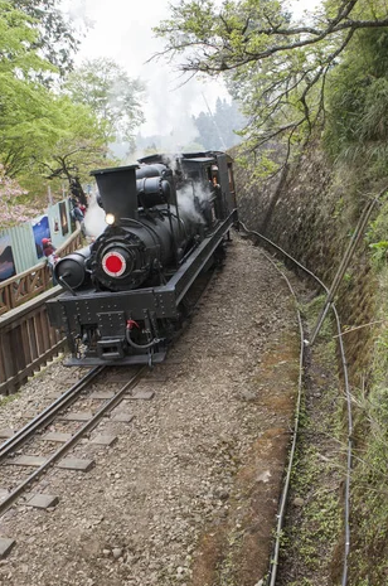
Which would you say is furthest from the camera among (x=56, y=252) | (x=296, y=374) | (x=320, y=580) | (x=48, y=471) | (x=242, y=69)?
(x=56, y=252)

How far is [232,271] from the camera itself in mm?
12790

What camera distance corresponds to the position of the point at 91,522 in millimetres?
4379

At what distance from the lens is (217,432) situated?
5565 millimetres

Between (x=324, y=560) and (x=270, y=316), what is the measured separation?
5517 mm

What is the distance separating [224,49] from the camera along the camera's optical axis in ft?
23.4

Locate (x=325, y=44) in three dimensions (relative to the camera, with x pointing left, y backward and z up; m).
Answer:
(-2.44, -8.66, 4.60)

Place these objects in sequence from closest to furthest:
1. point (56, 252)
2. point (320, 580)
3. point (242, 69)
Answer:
point (320, 580), point (242, 69), point (56, 252)

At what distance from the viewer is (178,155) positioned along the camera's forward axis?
1093cm

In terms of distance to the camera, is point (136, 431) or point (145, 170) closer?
point (136, 431)

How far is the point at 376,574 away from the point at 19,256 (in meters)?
12.5

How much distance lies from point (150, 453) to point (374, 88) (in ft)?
23.8

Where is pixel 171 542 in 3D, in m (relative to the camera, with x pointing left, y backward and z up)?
(0.19, -4.11, -2.11)

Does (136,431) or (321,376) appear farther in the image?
(321,376)

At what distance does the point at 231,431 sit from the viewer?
220 inches

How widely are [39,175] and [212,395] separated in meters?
13.5

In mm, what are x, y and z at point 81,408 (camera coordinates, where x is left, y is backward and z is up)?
(1517, -6466, -1555)

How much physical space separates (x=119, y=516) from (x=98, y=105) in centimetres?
2593

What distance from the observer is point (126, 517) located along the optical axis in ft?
14.5

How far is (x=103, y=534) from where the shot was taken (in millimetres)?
4236

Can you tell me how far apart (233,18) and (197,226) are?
437 centimetres

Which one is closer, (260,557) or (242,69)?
(260,557)

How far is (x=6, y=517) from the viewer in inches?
180
